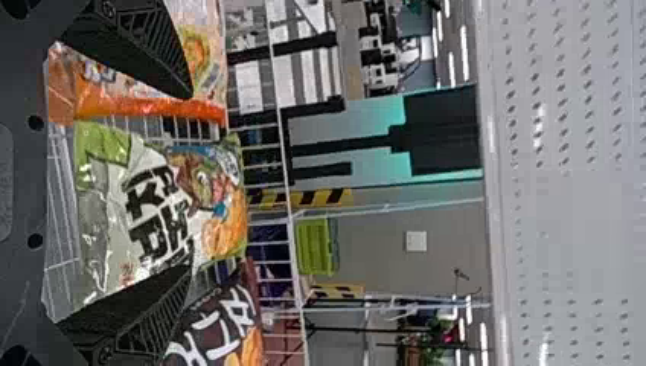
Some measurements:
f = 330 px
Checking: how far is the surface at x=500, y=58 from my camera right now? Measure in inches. 14.8 in
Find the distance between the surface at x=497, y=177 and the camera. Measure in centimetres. 38.8 cm
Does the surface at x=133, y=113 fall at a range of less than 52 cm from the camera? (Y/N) Y
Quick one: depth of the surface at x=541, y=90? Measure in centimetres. 37.0 cm
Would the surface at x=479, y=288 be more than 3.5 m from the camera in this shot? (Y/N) N
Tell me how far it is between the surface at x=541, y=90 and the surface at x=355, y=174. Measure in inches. 69.6 in
